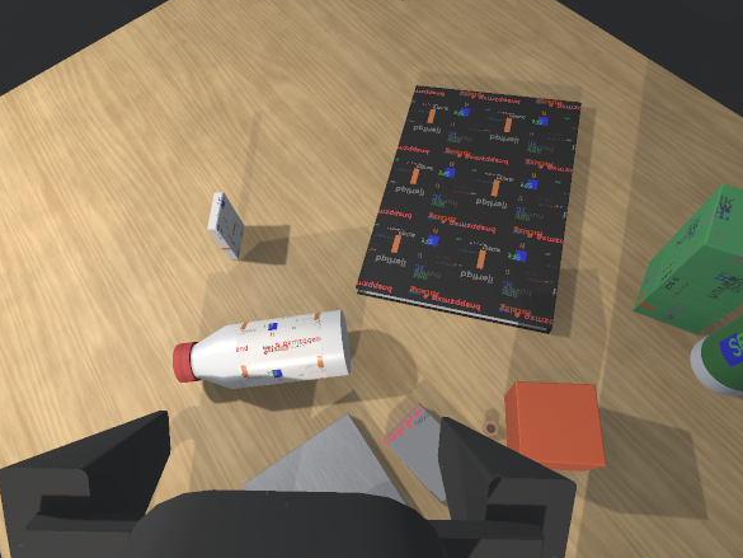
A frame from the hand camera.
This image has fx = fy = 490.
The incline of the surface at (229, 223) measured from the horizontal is 90°.
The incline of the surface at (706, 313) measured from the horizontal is 90°.
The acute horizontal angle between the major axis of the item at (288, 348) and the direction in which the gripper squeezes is 6°.
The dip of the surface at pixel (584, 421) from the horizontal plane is 0°.
